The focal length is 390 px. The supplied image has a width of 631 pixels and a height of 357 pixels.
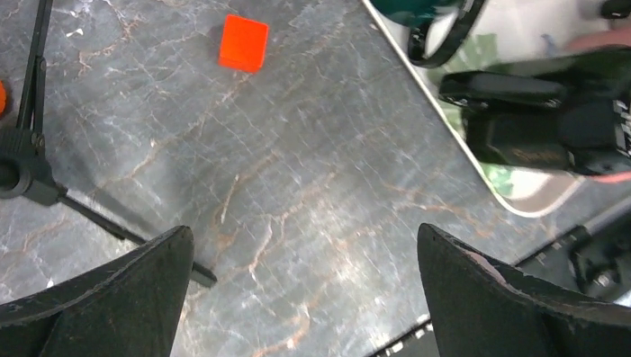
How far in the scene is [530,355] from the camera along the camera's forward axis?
0.074 metres

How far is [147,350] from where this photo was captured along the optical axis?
0.343 feet

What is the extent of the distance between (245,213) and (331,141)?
0.078m

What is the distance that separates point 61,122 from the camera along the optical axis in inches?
8.83

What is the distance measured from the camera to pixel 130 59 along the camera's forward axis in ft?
0.762

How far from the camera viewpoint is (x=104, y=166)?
0.766 ft

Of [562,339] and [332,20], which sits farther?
[332,20]

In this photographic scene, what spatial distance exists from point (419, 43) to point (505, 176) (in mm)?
133

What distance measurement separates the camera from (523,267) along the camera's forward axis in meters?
0.337

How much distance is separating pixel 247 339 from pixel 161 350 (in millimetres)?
168

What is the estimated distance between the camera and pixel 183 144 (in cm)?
24.6

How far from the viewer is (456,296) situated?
0.109 metres

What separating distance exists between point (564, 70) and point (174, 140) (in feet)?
0.776

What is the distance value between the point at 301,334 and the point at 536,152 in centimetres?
20.2

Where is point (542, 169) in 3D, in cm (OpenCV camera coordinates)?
(15.1, -0.6, 26.0)

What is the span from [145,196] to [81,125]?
0.055 metres

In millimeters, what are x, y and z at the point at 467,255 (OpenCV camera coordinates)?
(42, 22, 108)

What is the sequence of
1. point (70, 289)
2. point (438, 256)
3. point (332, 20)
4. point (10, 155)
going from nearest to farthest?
point (70, 289) → point (438, 256) → point (10, 155) → point (332, 20)

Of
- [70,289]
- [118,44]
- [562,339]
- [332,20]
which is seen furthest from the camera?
[332,20]

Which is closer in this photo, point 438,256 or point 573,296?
point 573,296

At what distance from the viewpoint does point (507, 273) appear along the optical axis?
0.316 ft

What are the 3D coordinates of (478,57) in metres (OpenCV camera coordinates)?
(0.123, -0.092, 0.297)

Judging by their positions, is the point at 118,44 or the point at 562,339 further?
the point at 118,44
